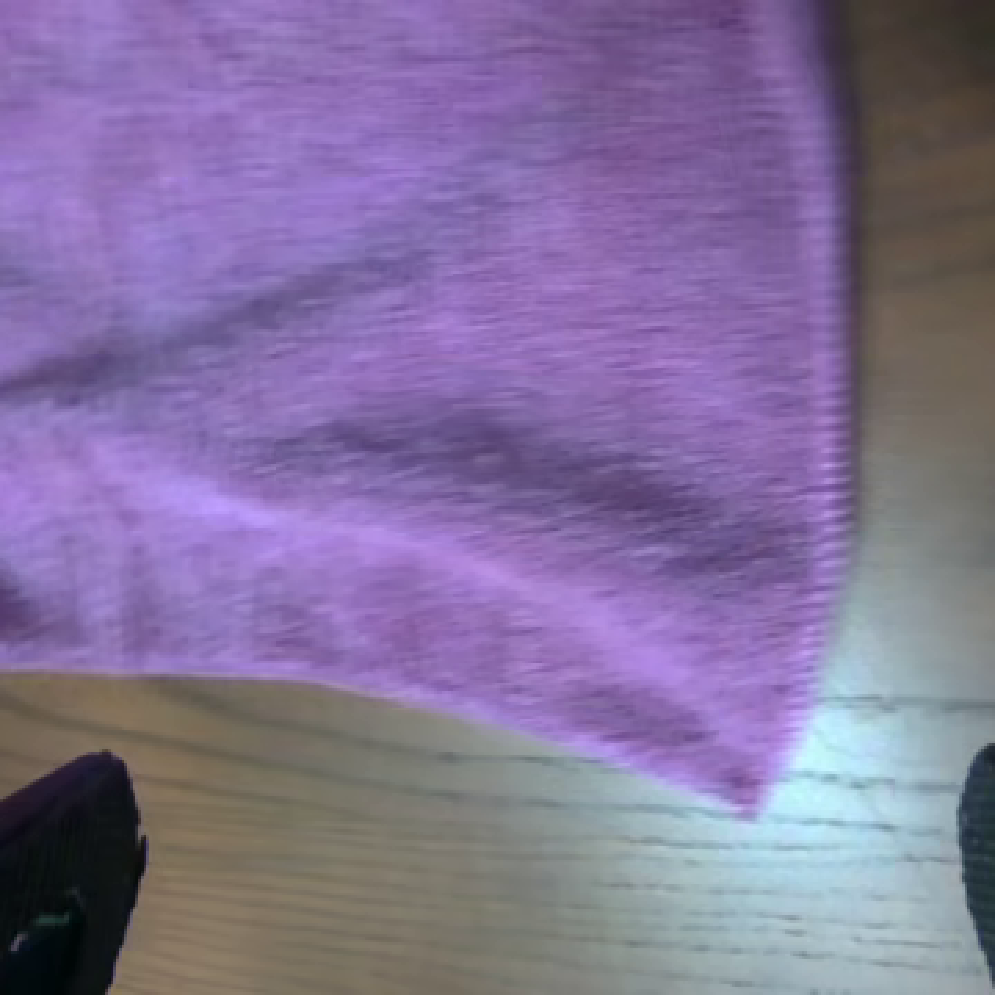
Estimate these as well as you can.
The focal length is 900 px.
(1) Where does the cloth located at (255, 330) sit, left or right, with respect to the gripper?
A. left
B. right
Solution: A
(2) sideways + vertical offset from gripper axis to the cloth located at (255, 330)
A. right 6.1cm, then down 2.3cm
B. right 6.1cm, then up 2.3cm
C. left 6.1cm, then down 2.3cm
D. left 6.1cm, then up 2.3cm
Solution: D
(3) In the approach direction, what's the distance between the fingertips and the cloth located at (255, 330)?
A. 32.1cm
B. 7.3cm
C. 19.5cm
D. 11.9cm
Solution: D
